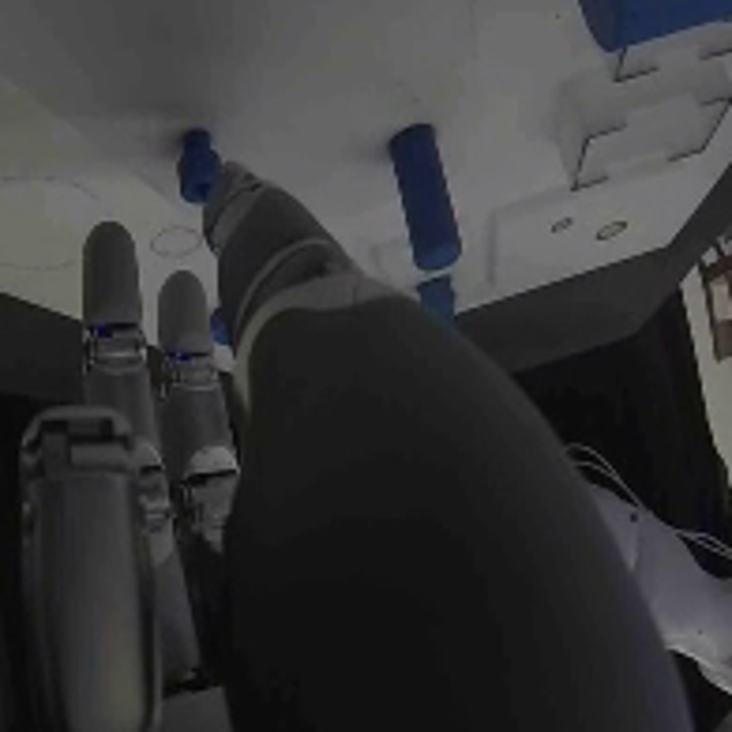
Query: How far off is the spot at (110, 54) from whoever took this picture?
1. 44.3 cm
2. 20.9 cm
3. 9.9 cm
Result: 3
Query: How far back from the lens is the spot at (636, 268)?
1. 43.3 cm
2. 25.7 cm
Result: 1
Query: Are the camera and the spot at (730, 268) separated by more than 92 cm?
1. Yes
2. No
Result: 1
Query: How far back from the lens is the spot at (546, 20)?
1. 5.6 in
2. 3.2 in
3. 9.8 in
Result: 1
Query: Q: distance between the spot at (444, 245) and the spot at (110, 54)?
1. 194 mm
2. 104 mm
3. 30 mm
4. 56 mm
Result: 2
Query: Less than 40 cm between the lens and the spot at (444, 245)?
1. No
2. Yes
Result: 2
